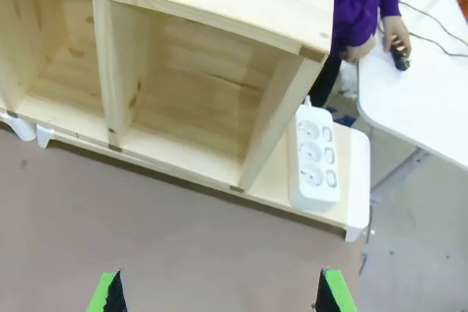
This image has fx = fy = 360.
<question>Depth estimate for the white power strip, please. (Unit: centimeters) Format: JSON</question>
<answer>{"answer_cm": 51.8}</answer>
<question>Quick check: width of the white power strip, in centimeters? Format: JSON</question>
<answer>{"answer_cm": 7.6}</answer>
